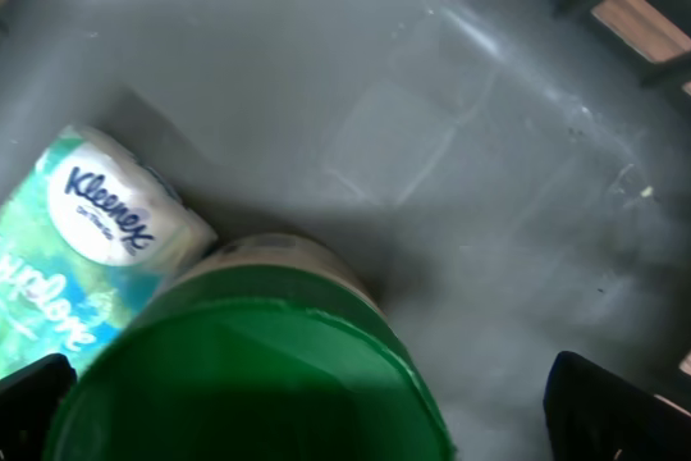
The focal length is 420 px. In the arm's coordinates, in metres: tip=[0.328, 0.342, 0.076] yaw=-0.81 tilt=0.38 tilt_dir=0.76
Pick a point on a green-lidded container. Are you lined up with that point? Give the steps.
Green-lidded container: pixel (257, 370)
Going straight down, the gripper lands at: (293, 378)
Error right in the picture ≈ -0.005 m
Error up in the picture ≈ 0.014 m
Picture right, in the arm's axes = (cos(yaw), sin(yaw)) = (cos(-0.81), sin(-0.81)) = (0.689, -0.724)
Picture up, in the arm's axes = (-sin(yaw), cos(yaw)) = (0.724, 0.689)
Move = error right × picture right + error up × picture up = -0.005 × (0.689, -0.724) + 0.014 × (0.724, 0.689) = (0.007, 0.013) m
New position = tip + move = (0.328, 0.342) + (0.007, 0.013) = (0.335, 0.355) m
Length of the move = √(0.007² + 0.013²) = 0.015 m
Lined up (within 0.02 m)? 0.015 < 0.02, so yes
